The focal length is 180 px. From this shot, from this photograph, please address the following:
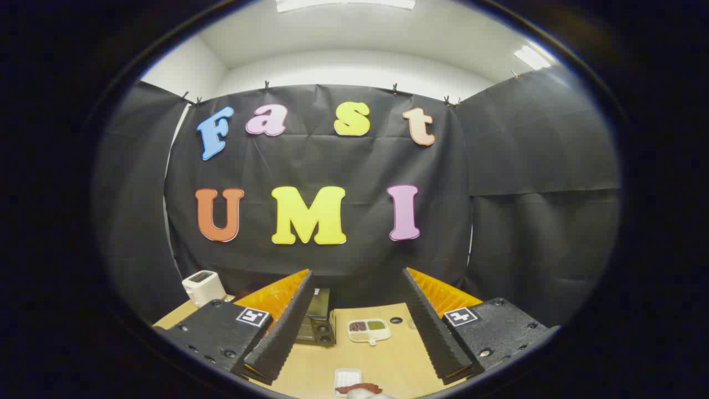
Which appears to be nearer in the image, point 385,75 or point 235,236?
point 235,236

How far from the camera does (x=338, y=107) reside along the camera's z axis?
0.857 meters

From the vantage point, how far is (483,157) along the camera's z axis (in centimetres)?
79.8

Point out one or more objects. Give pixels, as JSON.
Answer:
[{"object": "white tray", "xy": [347, 378]}]

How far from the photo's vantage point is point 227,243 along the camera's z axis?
706mm

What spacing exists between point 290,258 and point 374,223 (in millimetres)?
453

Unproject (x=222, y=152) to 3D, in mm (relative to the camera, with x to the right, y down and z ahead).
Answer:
(-768, -317, 737)

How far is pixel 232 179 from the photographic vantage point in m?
0.749

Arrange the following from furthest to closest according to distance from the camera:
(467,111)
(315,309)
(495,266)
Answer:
(467,111) → (495,266) → (315,309)

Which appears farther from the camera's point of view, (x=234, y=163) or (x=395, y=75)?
(x=395, y=75)

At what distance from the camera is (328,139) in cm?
84.8

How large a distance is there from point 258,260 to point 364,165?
0.762 m

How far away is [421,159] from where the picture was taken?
89.7 centimetres

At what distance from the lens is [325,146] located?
33.36 inches

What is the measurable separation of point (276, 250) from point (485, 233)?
111.0 cm

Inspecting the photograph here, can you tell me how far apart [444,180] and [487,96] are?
0.709 meters

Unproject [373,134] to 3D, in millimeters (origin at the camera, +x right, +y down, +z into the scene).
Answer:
(72, -412, 886)

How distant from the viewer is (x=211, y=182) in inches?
28.12
